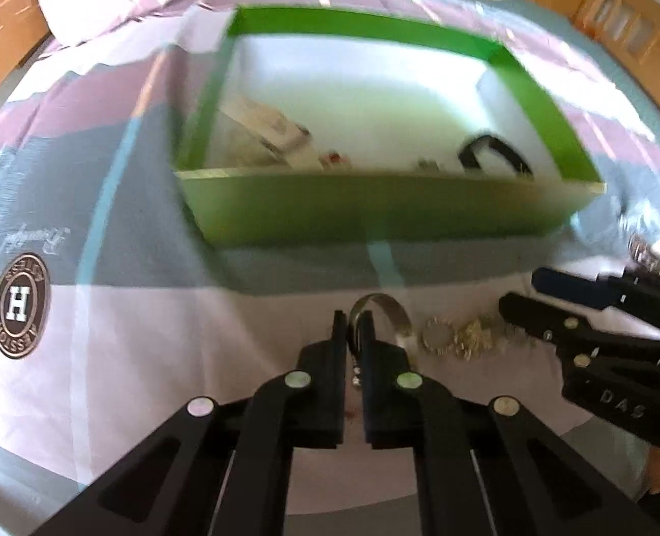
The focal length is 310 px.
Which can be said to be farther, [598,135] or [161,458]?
[598,135]

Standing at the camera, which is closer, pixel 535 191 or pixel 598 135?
pixel 535 191

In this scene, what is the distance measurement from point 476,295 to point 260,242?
0.466 feet

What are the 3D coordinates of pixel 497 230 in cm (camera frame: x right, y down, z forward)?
(12.1, -2.5, 20.2)

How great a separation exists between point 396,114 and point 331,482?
0.285m

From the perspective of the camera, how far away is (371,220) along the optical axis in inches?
6.75

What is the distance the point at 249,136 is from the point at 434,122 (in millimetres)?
186

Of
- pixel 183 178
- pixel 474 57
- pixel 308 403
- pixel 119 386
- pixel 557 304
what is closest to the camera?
pixel 308 403

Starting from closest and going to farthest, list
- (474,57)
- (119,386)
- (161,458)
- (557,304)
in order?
(161,458) → (119,386) → (557,304) → (474,57)

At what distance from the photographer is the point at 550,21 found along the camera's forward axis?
652 millimetres

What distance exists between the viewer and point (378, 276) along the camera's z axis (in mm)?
190

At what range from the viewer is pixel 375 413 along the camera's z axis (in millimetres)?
73

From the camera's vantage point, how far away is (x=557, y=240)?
0.722 feet

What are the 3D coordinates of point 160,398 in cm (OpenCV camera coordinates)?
(-9.5, 7.4, 14.5)

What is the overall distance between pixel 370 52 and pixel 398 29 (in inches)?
1.51

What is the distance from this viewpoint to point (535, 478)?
1.71 inches

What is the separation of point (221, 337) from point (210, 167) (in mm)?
96

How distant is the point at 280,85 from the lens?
253 mm

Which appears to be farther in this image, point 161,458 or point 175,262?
point 175,262

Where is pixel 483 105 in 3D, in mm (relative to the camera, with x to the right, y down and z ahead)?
(170, -178, 282)

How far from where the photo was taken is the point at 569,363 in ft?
0.293

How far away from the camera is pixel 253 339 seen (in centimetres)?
16.6

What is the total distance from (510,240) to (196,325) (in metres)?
0.227
